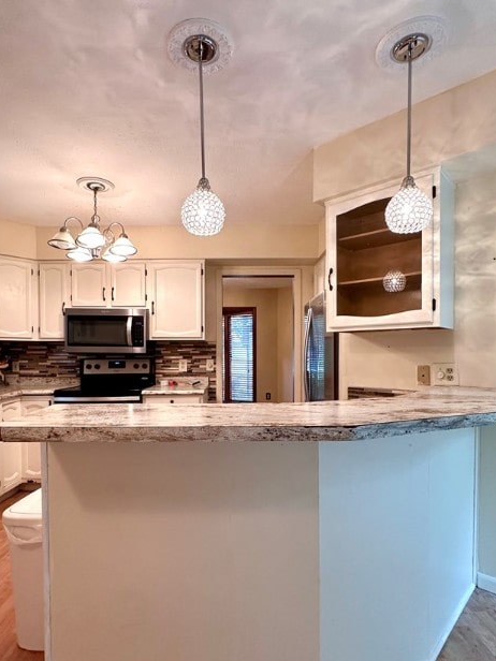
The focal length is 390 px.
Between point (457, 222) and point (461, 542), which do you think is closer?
point (461, 542)

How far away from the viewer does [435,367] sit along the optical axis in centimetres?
214

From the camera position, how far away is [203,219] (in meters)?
1.40

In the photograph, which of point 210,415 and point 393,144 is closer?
point 210,415

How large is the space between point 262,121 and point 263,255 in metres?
1.70

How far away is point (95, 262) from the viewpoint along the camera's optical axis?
364cm

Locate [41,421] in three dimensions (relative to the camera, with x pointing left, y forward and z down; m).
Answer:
(0.58, 1.04, 0.25)

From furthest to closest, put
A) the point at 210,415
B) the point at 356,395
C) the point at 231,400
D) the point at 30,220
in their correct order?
the point at 231,400
the point at 30,220
the point at 356,395
the point at 210,415

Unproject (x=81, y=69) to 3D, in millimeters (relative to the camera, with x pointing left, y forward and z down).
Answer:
(684, 1643, -1058)

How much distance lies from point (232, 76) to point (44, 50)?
73cm

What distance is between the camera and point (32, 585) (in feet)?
4.84

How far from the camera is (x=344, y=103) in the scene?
192 cm

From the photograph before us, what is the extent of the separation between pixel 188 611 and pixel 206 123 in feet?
7.00

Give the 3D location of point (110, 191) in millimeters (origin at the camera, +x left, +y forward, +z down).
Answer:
(1009, 2869, -1000)

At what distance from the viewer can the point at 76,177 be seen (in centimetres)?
263

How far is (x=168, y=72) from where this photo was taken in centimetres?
167

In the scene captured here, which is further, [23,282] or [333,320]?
[23,282]

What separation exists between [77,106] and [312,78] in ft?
3.56

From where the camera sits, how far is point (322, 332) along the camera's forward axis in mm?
2841

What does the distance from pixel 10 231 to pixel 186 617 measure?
138 inches

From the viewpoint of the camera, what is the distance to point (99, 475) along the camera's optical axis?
1167 mm

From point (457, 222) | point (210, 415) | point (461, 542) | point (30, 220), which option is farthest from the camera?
point (30, 220)

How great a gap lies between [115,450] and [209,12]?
58.8 inches
